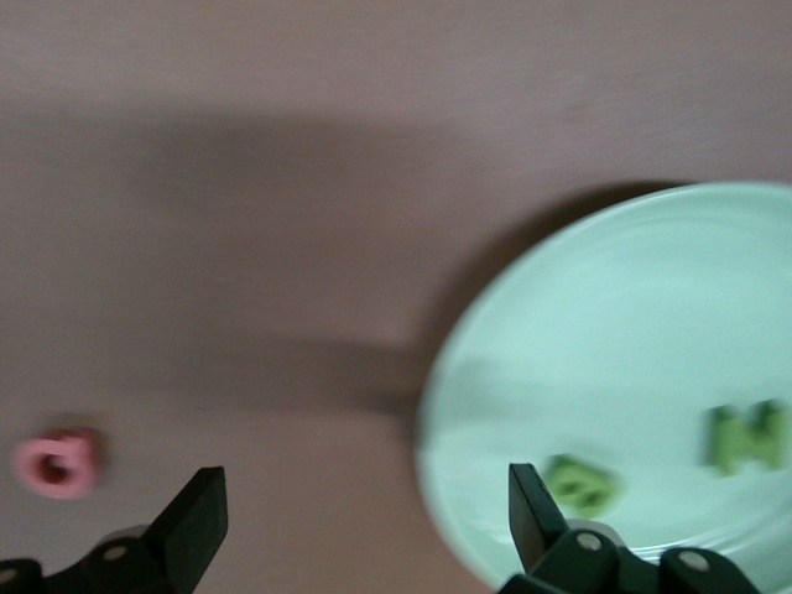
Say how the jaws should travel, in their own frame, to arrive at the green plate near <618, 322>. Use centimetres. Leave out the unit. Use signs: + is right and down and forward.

[9.8, -4.7, 3.0]

